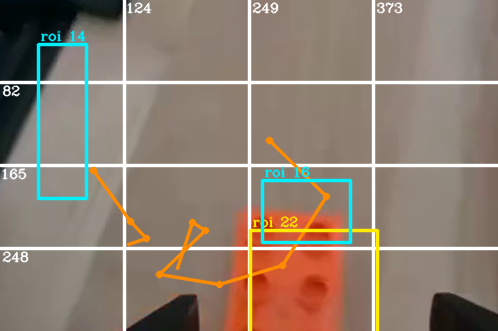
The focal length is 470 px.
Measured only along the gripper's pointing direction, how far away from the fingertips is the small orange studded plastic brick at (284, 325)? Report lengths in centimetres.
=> 1.5 cm along the approach axis.
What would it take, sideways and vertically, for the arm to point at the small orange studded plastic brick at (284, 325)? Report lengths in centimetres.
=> Correction is 0.6 cm left and 1.3 cm down.
